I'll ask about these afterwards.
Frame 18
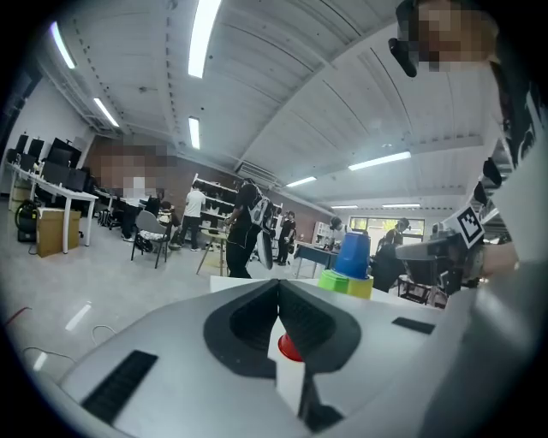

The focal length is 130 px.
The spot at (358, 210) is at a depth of 4.38 m.
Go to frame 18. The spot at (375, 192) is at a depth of 3.67 m.
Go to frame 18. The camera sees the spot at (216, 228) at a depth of 3.56 m.
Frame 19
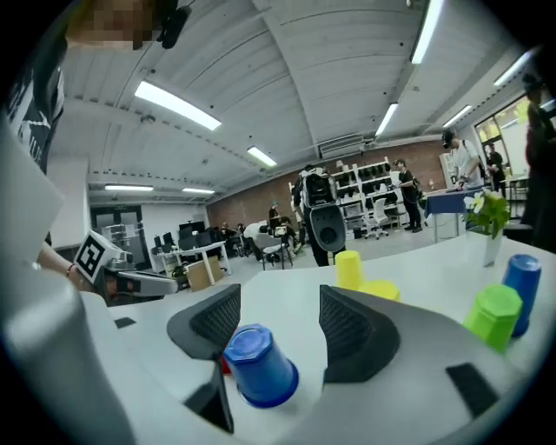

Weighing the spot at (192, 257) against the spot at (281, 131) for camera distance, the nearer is the spot at (281, 131).
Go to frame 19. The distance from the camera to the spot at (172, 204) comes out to 4.59 m.
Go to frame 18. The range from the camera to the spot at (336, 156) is 2.66 m.
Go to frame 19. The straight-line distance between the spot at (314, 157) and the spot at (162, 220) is 6.15 m.
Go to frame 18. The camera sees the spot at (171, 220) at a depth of 2.10 m.
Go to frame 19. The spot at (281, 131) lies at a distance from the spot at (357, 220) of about 3.04 m.
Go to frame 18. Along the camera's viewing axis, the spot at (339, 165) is 2.94 m out.
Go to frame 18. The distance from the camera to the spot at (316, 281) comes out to 0.60 m.
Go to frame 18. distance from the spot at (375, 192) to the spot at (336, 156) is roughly 2.24 m
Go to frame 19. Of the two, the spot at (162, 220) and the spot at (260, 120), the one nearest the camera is the spot at (260, 120).
